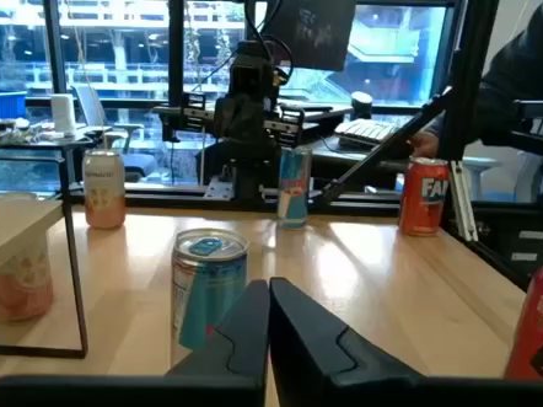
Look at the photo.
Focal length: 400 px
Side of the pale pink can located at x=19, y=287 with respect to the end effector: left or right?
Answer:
left
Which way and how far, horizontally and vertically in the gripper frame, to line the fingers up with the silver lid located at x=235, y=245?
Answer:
0.004 m to the left, 0.047 m down
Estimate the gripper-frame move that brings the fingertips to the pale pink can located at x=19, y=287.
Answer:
0.215 m to the left, 0.135 m down, 0.249 m forward
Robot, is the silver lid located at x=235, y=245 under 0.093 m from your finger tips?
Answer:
no
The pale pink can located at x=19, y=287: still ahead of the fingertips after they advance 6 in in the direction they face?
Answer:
yes
